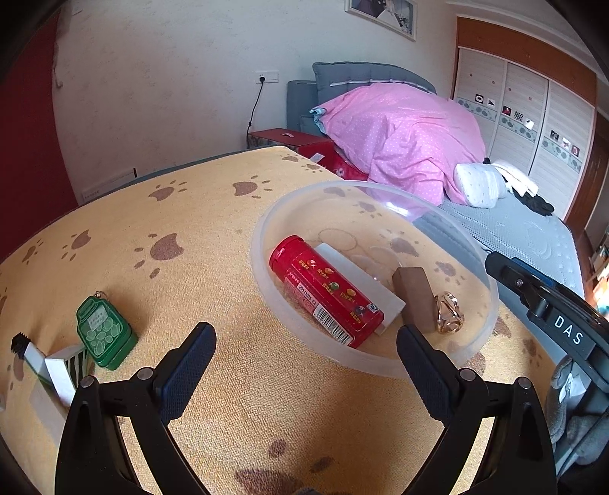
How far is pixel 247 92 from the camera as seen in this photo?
122.9 cm

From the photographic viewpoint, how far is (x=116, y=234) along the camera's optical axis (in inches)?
8.86

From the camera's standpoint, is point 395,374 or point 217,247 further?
point 217,247

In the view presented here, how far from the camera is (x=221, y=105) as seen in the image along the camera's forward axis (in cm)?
119.1

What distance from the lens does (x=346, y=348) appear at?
11.8cm

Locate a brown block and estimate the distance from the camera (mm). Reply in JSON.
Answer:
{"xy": [415, 300], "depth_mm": 168}

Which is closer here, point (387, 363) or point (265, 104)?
point (387, 363)

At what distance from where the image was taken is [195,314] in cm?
16.5

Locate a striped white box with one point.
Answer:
(66,366)

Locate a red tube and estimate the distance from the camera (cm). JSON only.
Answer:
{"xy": [323, 291], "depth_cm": 15.1}

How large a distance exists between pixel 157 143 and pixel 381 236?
1464 mm

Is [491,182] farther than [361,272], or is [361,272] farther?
[491,182]

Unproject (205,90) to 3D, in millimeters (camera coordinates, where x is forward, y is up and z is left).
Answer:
(1070, 1027, 610)

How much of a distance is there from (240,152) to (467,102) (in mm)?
3792

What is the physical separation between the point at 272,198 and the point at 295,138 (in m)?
1.126

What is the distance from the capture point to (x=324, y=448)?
0.104 metres

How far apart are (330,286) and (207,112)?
151.3 cm

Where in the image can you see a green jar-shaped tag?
(104, 331)

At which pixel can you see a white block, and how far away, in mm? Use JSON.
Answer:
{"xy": [358, 276], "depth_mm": 183}

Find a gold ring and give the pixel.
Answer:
(448,313)

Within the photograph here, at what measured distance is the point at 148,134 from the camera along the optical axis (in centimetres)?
102.5

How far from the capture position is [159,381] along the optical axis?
0.204 ft

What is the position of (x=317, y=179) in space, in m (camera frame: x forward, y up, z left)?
(0.348, 0.122, -0.019)
